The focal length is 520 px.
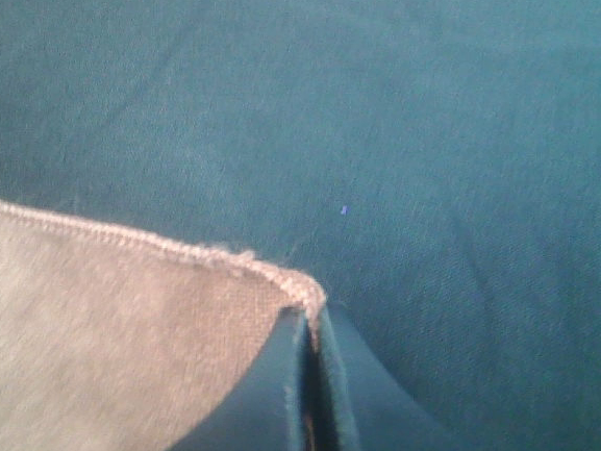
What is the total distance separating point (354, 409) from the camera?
0.077 metres

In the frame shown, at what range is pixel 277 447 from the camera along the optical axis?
67 mm

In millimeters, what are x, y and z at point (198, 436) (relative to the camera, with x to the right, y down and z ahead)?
(-14, 29, 72)

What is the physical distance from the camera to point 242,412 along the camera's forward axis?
77 millimetres

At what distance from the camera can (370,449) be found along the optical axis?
67mm

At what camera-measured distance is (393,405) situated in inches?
3.07

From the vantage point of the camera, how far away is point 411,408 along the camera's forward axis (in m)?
0.078

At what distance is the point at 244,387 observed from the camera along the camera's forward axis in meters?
0.086

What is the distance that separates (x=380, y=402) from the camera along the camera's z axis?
0.079m

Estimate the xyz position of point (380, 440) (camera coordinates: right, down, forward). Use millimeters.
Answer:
(10, 28, 69)

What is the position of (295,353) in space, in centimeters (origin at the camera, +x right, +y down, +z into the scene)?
(-0.1, 2.3, 9.5)

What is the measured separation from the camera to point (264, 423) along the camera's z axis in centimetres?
7.4
